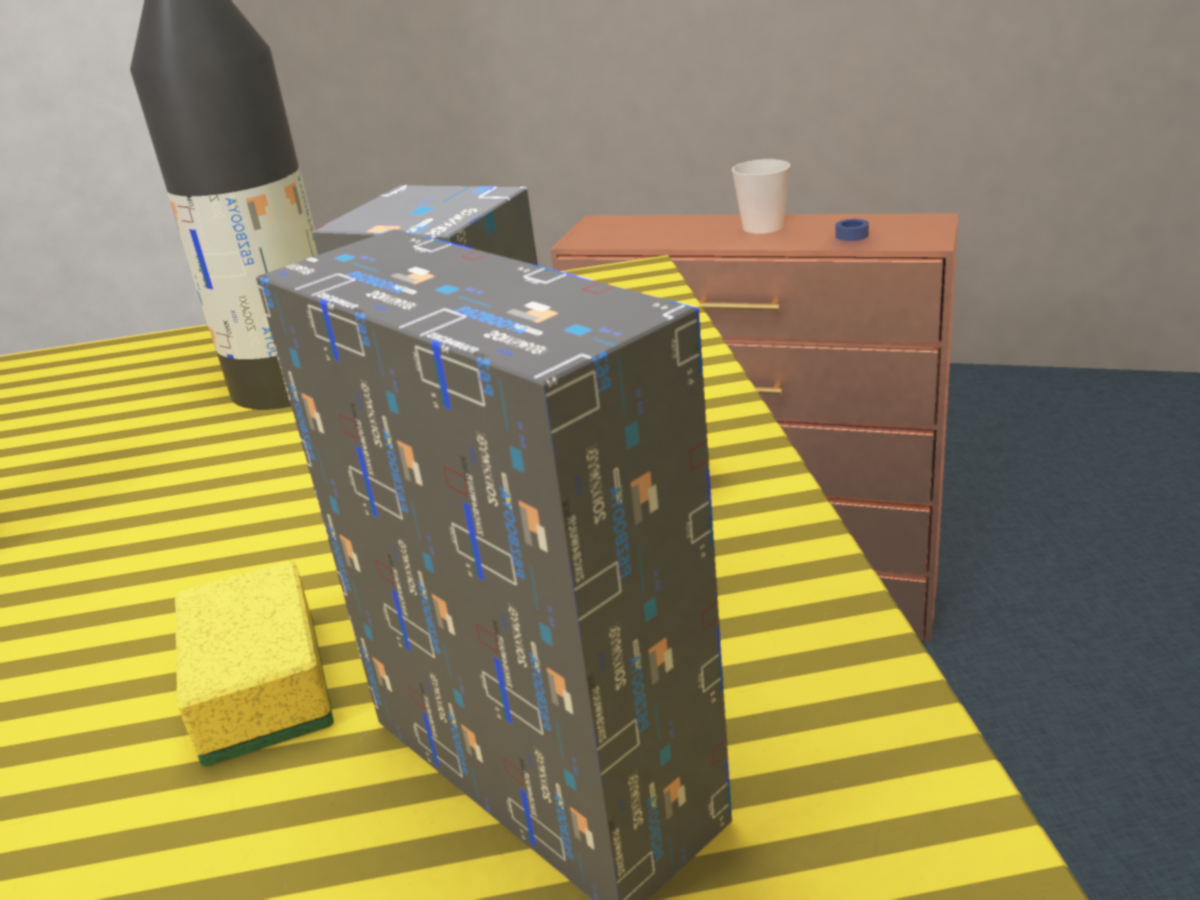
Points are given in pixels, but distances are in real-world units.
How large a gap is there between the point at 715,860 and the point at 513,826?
0.248 ft

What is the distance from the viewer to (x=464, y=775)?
41.0cm

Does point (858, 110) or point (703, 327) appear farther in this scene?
point (858, 110)

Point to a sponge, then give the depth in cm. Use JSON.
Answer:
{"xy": [248, 664], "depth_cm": 44.8}

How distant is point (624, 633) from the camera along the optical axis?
31.4cm

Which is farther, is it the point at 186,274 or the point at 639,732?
the point at 186,274

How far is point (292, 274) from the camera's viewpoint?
35.8 cm

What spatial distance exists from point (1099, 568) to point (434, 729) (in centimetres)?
189.3

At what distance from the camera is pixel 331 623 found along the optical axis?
0.527 m

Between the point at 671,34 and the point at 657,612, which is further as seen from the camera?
the point at 671,34

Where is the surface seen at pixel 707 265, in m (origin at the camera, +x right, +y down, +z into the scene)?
(0.167, -0.287, 1.649)

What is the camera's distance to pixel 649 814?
1.153 feet

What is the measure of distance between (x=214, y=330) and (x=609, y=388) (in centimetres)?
54.0

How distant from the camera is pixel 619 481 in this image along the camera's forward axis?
292 mm

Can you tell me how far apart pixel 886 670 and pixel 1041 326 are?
98.72 inches

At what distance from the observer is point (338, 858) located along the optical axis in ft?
1.305

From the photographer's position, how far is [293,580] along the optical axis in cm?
49.9

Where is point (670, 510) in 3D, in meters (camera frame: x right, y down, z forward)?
(0.021, 0.018, 0.312)
